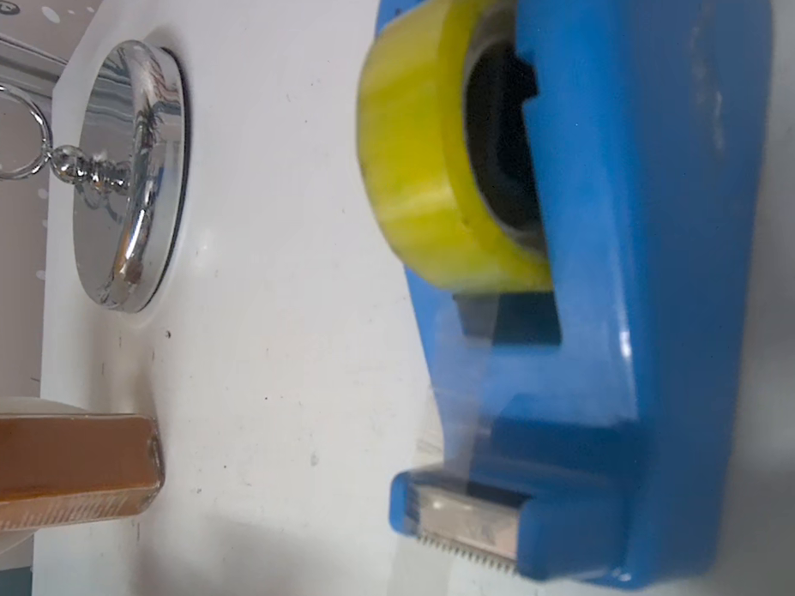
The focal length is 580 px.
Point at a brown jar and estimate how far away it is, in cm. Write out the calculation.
Location: (9, 472)
Edge pixels: (9, 414), (23, 529)
Size in pixels = sqrt((23 - 9)**2 + (529 - 414)**2) = 116 px
True size ~ 5.2 cm
Depth = focal length * true size / size in pixels = 580 * 5.2 / 116 = 26.0 cm
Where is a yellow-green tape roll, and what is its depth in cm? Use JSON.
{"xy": [448, 236], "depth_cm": 8.4}
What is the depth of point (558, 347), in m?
0.095
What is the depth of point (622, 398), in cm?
8.9
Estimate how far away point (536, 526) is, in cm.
8.6
